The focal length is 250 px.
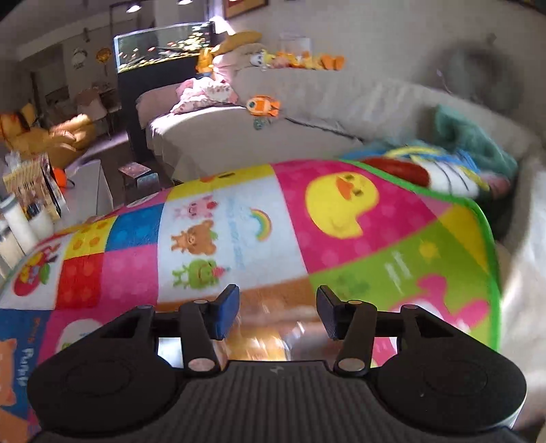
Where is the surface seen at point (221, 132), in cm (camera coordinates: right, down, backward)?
(-25.9, -45.8, -112.6)

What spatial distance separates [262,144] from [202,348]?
1008 mm

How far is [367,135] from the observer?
0.905 m

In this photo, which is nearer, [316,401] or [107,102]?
[316,401]

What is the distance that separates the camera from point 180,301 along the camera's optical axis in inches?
11.58

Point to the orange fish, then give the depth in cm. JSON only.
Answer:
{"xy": [263, 106], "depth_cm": 125.2}

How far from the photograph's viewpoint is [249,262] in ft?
1.091

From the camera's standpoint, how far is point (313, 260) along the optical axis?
12.88 inches

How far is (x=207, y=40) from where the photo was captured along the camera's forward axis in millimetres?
1844

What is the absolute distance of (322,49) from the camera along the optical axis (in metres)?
1.150

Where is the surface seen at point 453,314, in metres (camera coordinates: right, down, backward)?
(0.190, 0.091, -0.213)

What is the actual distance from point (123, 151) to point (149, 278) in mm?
2763

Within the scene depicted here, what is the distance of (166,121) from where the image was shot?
4.692 ft

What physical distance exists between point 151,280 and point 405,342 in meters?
0.327

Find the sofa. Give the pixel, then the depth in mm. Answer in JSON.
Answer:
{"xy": [307, 112], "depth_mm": 1134}

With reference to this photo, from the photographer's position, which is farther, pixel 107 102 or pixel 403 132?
pixel 107 102

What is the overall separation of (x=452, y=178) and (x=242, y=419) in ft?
1.658

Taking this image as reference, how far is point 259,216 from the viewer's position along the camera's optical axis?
36.9 centimetres

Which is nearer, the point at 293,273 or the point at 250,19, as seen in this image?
the point at 293,273
